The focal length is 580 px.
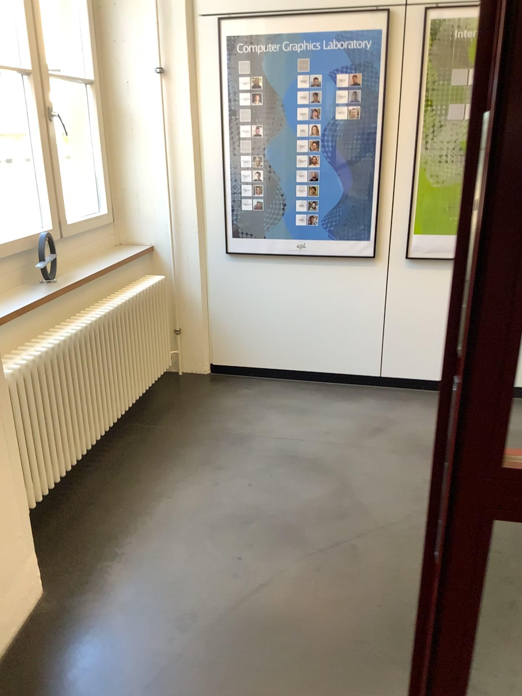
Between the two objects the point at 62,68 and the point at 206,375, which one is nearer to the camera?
the point at 62,68

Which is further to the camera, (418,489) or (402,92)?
(402,92)

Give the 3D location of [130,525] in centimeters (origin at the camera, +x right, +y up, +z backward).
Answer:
(-54, -77, -242)

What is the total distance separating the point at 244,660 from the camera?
5.90ft

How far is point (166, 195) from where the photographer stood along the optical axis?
11.7 feet

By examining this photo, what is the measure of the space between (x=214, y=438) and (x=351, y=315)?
1163 millimetres

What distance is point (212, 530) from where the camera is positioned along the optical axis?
7.87 feet

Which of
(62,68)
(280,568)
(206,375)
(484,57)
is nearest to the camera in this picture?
(484,57)

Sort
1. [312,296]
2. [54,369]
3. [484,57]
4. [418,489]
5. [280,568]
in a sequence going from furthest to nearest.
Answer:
[312,296], [418,489], [54,369], [280,568], [484,57]

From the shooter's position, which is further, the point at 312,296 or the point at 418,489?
the point at 312,296

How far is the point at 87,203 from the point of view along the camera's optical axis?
3334 mm

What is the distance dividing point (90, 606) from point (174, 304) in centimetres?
213

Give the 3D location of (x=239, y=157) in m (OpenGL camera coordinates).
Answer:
(-0.12, 1.07, -3.40)

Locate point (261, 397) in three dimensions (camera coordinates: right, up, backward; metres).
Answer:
(0.01, -0.35, -3.60)

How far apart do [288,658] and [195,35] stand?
3.07 meters

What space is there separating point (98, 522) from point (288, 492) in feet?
2.77

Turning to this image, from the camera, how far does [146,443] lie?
10.0 feet

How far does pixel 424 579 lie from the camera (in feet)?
3.21

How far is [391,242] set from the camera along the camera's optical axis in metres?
3.39

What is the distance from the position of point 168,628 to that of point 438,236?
8.13 feet

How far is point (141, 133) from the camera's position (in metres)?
3.47

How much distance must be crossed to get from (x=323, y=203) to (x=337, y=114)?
1.62 ft

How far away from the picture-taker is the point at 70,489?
266cm
